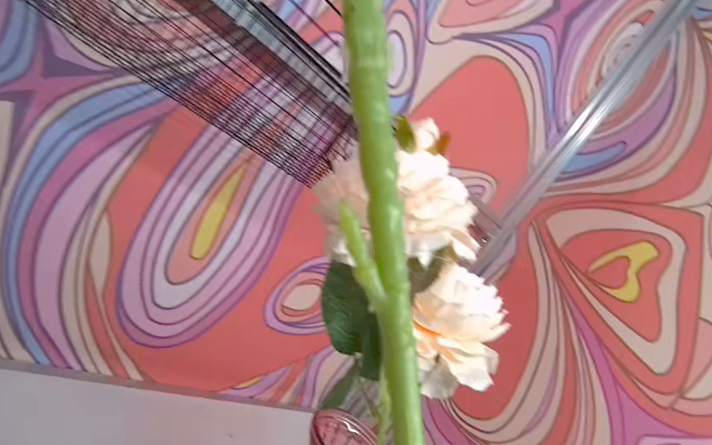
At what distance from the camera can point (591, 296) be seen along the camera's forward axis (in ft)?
2.84

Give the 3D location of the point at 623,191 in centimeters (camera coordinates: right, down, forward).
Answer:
(44.1, -4.6, 89.5)

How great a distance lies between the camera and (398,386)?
8.1cm

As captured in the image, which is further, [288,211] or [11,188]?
[288,211]

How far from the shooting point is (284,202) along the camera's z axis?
0.79 meters

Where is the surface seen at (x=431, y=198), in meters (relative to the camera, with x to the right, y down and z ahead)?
(0.033, -0.008, 0.236)

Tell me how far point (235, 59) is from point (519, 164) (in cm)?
52.1

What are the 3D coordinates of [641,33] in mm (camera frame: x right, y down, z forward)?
(481, -290, 950)

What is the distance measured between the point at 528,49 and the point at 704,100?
29.1 centimetres

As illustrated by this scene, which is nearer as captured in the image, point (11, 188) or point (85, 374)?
point (11, 188)

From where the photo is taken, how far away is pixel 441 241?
239 mm

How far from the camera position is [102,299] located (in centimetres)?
71.9

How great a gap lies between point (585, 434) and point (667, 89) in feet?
1.77

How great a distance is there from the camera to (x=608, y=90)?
960 mm

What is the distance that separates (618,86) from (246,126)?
2.070 ft

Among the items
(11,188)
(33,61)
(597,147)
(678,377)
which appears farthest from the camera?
(597,147)

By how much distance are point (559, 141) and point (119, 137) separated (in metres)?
0.69

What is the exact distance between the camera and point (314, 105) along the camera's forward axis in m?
0.73

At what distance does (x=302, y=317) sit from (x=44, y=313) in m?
0.35

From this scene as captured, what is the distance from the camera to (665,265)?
80.6cm

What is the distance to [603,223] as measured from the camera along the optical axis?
89.6 cm

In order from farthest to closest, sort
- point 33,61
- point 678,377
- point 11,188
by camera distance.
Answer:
point 678,377, point 11,188, point 33,61
